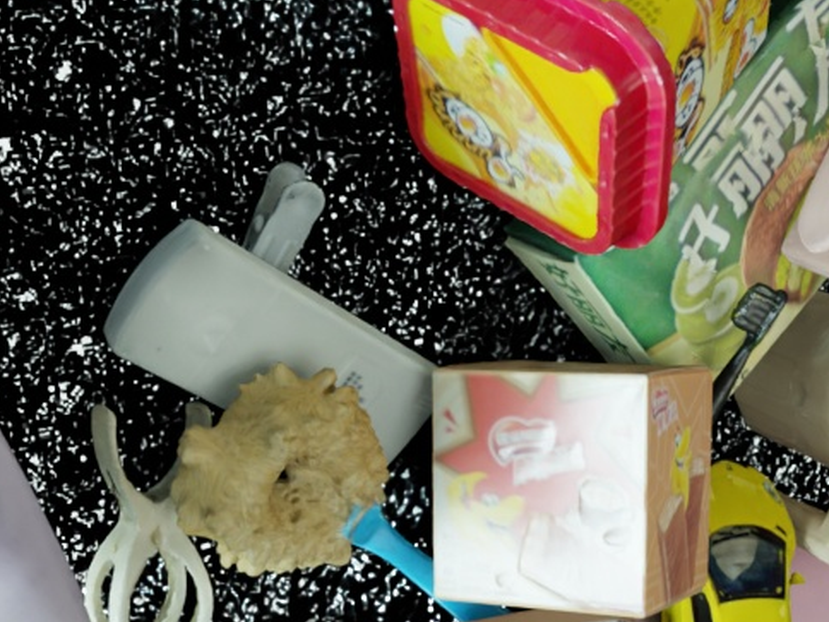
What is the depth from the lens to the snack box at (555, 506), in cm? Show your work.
Edge pixels: (432, 490), (708, 490)
Real size parallel to the image plane ≈ 11.2 cm
Size in pixels = 708 − 432 = 276 px
Focal length ≈ 1570 px
Depth = focal length × real size / size in pixels = 1570 × 11.2 / 276 = 63.7 cm
